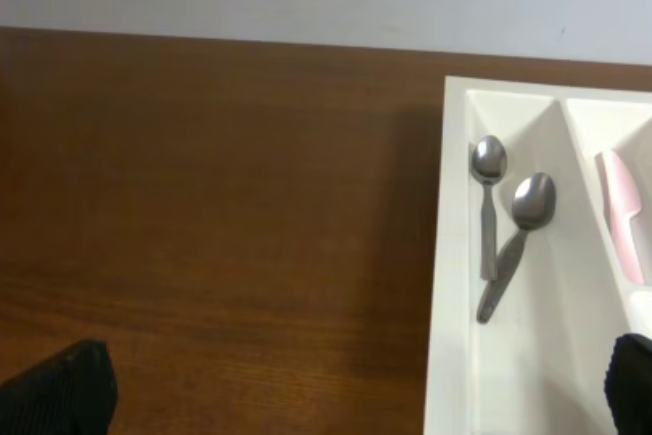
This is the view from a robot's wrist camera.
Which direction and how far sideways to align the fingertips with the spoon at x=490, y=153?
Approximately 0.097 meters to the right.
Give me the fingertip distance to the long shiny metal handle at x=509, y=260.
Something like 0.259 meters.
From the tips of the fingers, how far forward along the approach axis is the spoon at x=490, y=153?
Looks like 0.304 meters.
